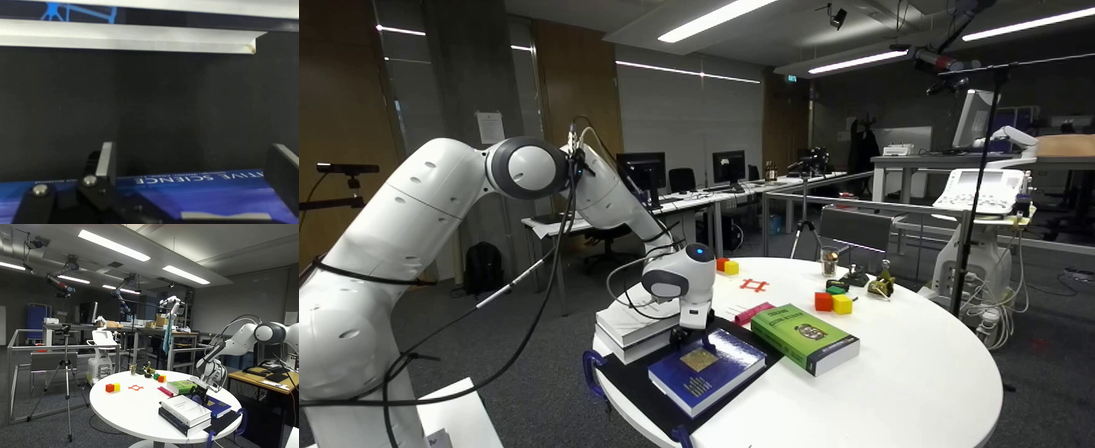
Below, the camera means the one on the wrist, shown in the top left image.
depth of the point at x=296, y=90
Answer in mm. approx. 214 mm
I need to know which is nearer the camera, the point at x=225, y=59 or the point at x=7, y=107. the point at x=7, y=107
At what distance from the camera does the black mat at x=163, y=107 appear? Answer in mm. approx. 193 mm
Tell me how far it is between the black mat at x=163, y=107 and the point at x=296, y=90. Answer in mm. approx. 99 mm
What's the distance from my viewpoint to the point at x=270, y=223? Answer in mm. approx. 96 mm
For this image, determine the depth of the point at x=98, y=222. Answer in mm. approx. 109 mm
Please estimate how far the point at x=225, y=59 lies from the point at x=7, y=107. Answer in mm. approx. 146 mm
For the log: distance between the point at x=270, y=223 and the point at x=98, y=222? Answer in mm. approx. 61 mm
